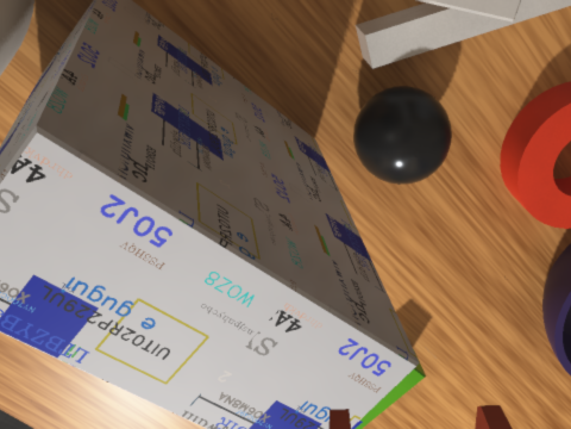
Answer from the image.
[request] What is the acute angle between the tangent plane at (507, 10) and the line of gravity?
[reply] 90 degrees
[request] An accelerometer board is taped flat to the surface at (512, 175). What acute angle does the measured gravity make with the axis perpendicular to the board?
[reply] 89 degrees
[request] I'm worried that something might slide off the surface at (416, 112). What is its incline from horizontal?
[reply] 49 degrees
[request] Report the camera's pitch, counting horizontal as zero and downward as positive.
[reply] 60 degrees
